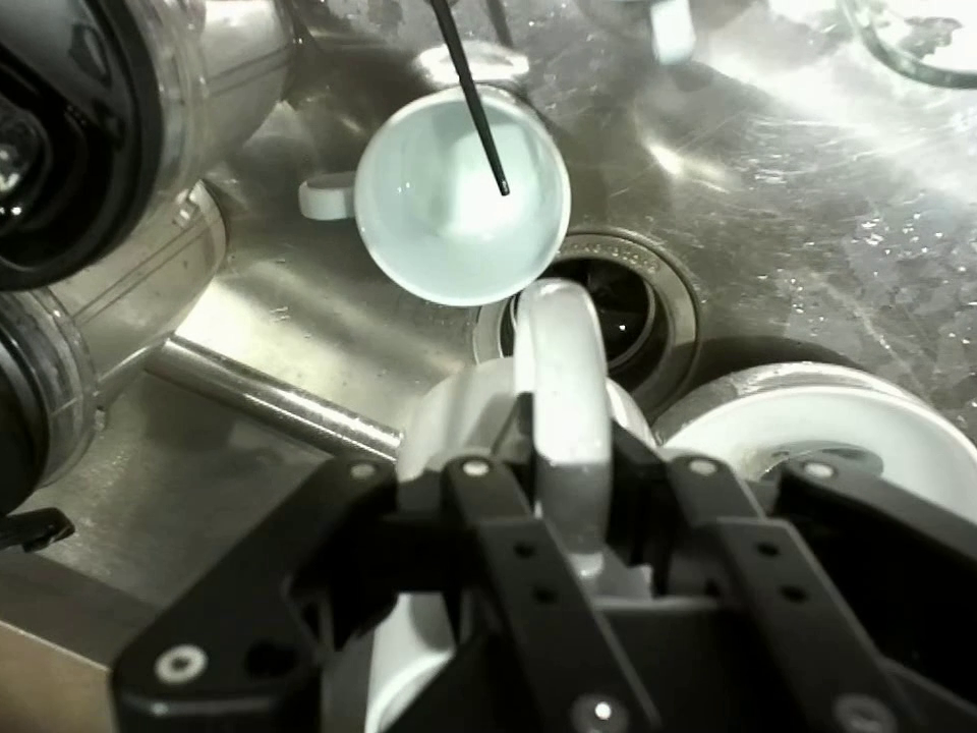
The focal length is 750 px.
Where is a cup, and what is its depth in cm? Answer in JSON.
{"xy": [462, 242], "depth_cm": 35.6}
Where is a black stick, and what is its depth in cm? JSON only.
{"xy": [484, 135], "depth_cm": 28.3}
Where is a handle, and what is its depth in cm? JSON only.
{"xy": [327, 202], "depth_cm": 31.8}
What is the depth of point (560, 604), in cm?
8.3
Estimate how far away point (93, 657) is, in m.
0.286
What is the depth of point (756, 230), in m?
0.355
